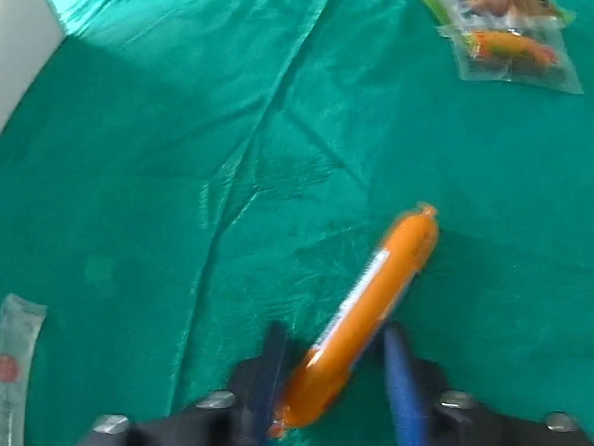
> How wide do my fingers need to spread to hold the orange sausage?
0.014 m
